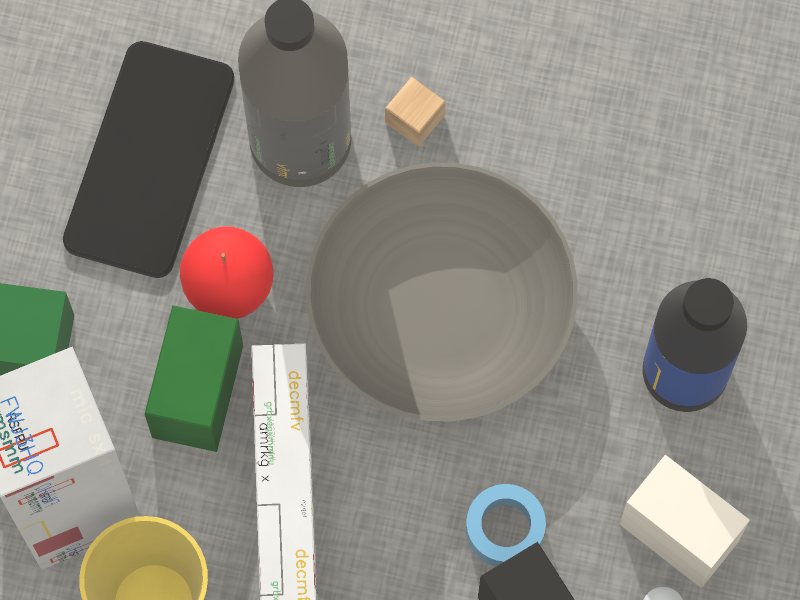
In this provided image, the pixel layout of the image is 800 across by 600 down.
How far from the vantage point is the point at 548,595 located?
1.789 m

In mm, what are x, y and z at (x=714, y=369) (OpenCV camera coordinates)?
(196, 43, 1803)

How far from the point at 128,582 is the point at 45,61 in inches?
14.48

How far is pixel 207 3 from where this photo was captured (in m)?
1.982

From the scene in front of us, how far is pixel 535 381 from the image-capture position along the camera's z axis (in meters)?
1.862

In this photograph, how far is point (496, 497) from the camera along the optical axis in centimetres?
185.9

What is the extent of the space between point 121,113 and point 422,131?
204 millimetres

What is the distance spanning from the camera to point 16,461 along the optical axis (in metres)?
1.676

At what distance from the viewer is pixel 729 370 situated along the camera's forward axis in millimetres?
1834

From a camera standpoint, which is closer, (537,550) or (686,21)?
(537,550)

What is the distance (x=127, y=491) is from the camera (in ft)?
5.821

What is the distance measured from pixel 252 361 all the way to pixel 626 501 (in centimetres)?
25.9

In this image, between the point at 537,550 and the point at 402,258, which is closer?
the point at 537,550

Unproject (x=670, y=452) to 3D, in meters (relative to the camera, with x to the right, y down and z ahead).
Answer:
(0.177, 0.100, 1.887)

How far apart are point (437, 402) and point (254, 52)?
26.2 centimetres

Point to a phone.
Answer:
(149, 159)

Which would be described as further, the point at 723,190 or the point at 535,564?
the point at 723,190

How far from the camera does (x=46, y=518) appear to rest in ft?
5.755

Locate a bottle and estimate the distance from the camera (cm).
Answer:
(694,345), 178.2 cm
